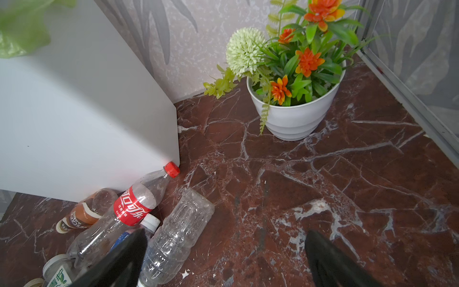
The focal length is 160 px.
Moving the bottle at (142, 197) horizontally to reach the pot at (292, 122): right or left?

Right

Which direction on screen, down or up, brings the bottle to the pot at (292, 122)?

Up

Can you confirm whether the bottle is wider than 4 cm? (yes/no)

Yes

